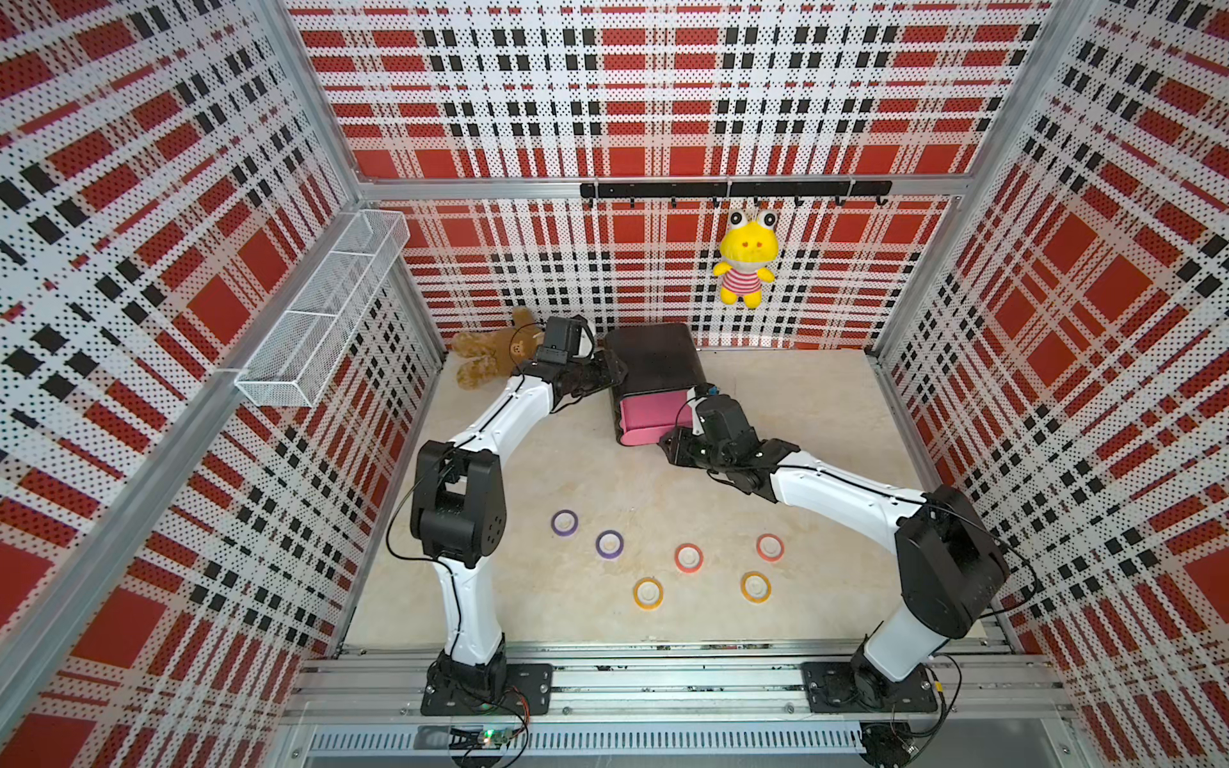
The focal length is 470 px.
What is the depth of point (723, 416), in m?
0.667
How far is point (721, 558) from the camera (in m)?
0.892
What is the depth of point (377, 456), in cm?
100.8
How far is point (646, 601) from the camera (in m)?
0.837
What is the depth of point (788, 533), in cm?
92.7
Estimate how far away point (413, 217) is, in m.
0.982
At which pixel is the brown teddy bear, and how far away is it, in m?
(488, 356), 1.145 m
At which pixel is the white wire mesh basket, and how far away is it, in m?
(370, 241), 0.914 m
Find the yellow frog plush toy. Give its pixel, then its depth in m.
(749, 245), 0.934 m
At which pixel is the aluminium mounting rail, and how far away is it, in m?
(763, 686), 0.762 m
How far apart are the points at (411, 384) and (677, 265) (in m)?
0.718
